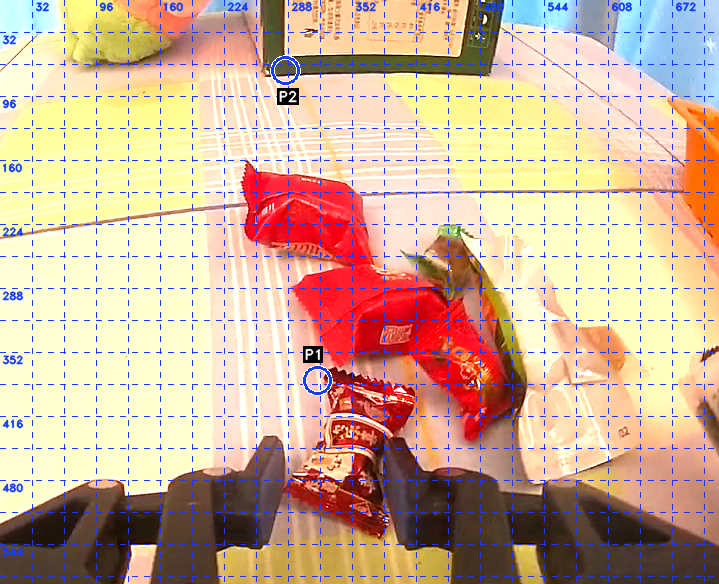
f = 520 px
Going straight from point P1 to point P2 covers 11 inches.
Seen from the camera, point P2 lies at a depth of 15 inches.
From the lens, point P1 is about 8 inches away.
